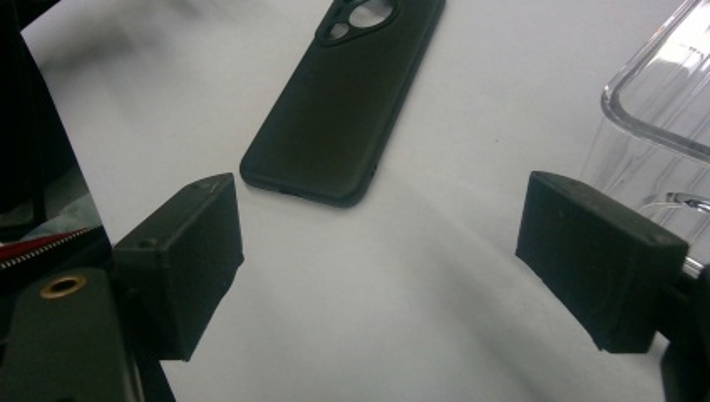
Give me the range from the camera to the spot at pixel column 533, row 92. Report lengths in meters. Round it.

0.18

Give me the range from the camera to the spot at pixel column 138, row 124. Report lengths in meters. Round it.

0.27

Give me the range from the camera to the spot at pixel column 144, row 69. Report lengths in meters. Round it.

0.31

